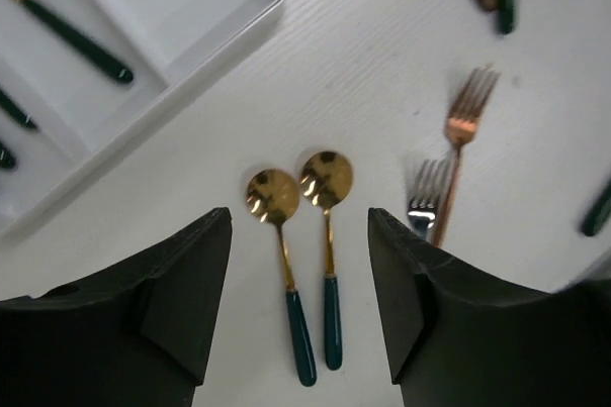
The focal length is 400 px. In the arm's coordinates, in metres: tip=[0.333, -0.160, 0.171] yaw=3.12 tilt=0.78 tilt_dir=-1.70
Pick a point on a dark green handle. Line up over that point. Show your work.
Dark green handle: at (103, 61)
Spot straight below the gripper: (285, 173)
Offset right in the image ≈ -0.122 m
Offset up in the image ≈ 0.080 m
Image right, in the arm's axes = (cos(yaw), sin(yaw)) = (cos(3.12), sin(3.12)) = (-1.000, 0.022)
Image up, in the arm's axes = (-sin(yaw), cos(yaw)) = (-0.022, -1.000)
Move = offset right × image right + offset up × image up = -0.122 × (-1.000, 0.022) + 0.080 × (-0.022, -1.000) = (0.120, -0.083) m
Target = tip + move = (0.333, -0.160) + (0.120, -0.083) = (0.453, -0.243) m
Distance to move = √(0.120² + (-0.083)²) = 0.146 m
Already lined up (within 0.02 m)? 0.146 ≥ 0.02, so no
